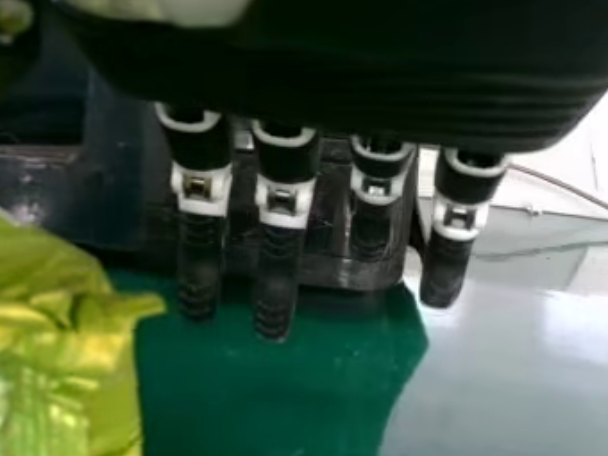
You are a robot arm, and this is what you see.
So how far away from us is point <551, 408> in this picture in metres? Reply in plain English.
It's roughly 0.187 m from the lens.
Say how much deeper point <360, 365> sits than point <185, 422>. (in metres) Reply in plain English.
That's about 0.050 m.
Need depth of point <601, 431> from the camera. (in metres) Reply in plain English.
Point <601, 431> sits about 0.172 m away.
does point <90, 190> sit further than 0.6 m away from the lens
No
